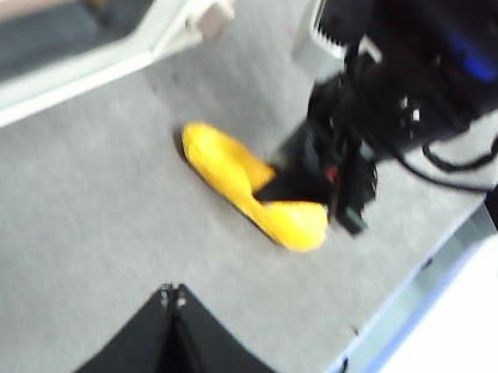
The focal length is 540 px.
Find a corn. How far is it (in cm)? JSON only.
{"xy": [247, 187], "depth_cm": 40.0}
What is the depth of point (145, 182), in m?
0.40
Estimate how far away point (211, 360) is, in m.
0.09
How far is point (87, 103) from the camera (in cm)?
40.3
